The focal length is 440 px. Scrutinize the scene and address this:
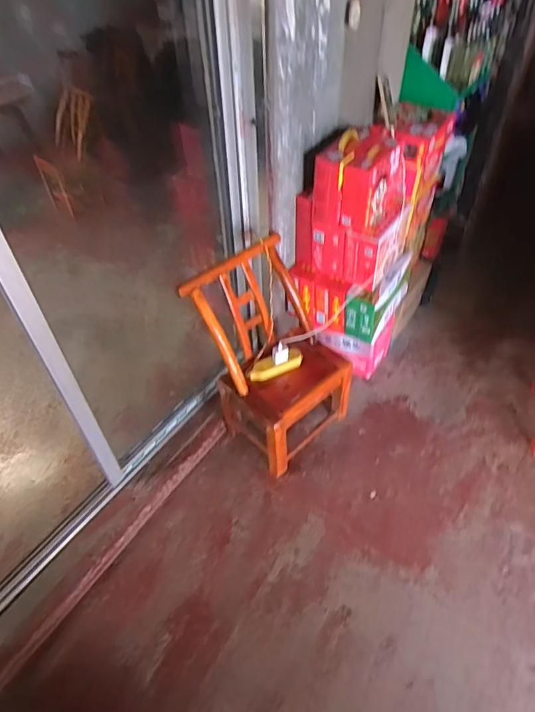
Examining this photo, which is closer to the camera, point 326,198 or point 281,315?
point 326,198

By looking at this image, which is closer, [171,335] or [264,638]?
[264,638]

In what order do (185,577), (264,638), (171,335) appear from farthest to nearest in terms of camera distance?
(171,335), (185,577), (264,638)

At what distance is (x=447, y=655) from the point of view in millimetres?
1159

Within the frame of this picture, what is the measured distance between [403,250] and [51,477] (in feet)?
5.040

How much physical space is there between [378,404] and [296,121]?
3.350ft

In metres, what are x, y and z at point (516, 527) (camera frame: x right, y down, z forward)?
(0.774, 0.533, 1.379)

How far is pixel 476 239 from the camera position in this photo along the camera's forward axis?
7.124 ft

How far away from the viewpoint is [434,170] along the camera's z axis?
1.501 meters

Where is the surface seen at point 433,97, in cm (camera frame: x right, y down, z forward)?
(54.5, -84.8, 145.7)

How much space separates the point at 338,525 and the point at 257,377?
53.9cm

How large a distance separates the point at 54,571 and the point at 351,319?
122.0cm

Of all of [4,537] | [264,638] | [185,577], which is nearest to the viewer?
[264,638]

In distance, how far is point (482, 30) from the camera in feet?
4.715

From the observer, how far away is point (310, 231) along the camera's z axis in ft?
4.823

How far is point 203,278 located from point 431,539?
1.065 metres

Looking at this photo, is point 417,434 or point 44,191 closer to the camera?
point 417,434

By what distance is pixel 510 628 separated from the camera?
120.3cm

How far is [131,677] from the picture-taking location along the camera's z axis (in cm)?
117.8

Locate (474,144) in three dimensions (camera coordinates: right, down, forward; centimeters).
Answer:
(88.8, -90.8, 190.2)

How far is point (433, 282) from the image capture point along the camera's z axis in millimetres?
1918

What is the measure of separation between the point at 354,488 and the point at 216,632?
23.60 inches

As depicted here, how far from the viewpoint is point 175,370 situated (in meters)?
1.951
